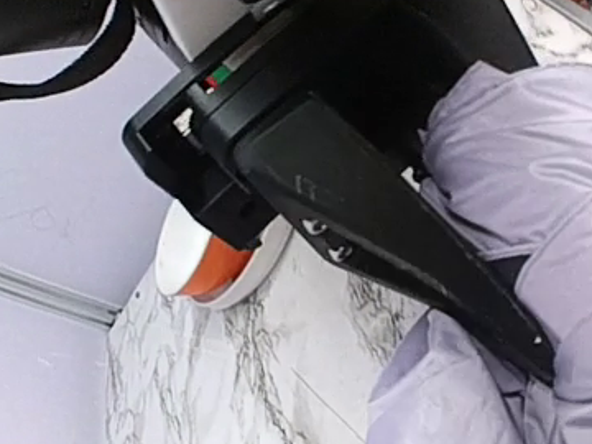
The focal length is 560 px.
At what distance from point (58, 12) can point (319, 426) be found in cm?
28.9

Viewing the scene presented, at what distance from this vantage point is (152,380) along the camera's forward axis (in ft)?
2.005

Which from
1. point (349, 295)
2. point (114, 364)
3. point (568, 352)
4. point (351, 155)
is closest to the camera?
point (568, 352)

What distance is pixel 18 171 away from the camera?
70.8 centimetres

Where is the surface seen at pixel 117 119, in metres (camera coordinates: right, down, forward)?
(-0.231, -0.130, 0.684)

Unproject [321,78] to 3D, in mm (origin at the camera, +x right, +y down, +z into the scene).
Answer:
(5, -30, 112)

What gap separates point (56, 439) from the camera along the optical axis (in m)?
0.685

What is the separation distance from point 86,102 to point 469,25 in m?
0.640

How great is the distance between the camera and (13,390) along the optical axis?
27.56 inches

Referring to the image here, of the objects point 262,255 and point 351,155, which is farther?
point 262,255

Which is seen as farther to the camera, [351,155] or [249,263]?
[249,263]

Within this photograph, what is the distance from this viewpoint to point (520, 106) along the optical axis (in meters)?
0.095

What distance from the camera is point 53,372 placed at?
29.93 inches

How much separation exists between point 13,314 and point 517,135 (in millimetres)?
860

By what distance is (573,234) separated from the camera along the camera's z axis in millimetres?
85

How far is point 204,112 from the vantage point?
0.113m

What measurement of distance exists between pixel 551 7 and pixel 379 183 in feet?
0.886
